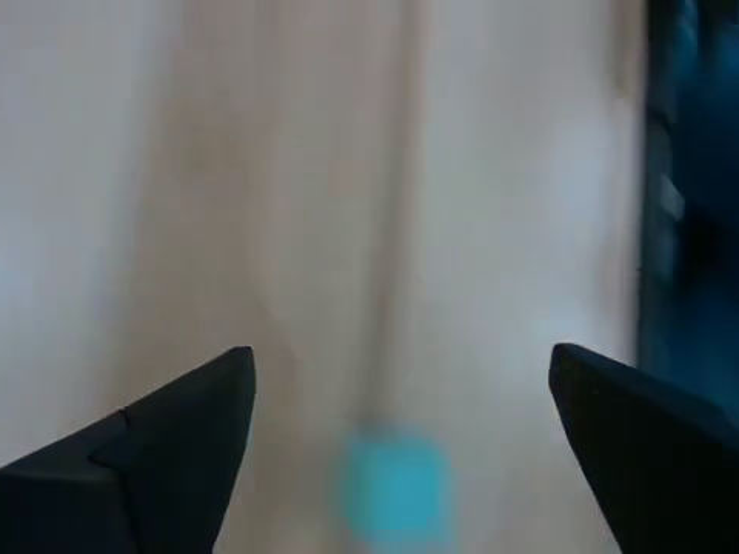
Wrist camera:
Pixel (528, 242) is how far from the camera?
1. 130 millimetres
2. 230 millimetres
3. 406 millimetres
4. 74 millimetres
2
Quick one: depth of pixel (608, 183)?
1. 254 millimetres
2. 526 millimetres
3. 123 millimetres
1
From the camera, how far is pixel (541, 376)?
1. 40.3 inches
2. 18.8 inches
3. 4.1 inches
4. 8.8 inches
4
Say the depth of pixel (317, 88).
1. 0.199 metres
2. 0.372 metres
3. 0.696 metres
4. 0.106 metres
1
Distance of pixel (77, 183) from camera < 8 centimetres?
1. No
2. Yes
1
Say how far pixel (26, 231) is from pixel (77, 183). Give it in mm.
22 millimetres
